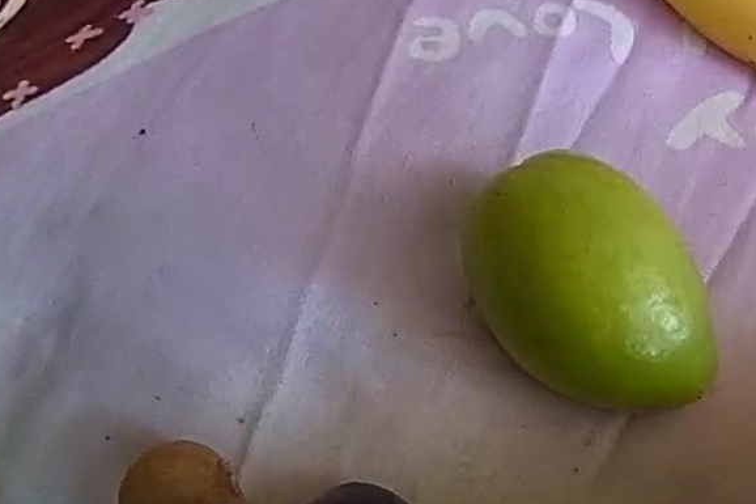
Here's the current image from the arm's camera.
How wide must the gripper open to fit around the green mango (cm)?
That'd be about 3.7 cm.
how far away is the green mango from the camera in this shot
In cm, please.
Estimated at 13.2 cm.
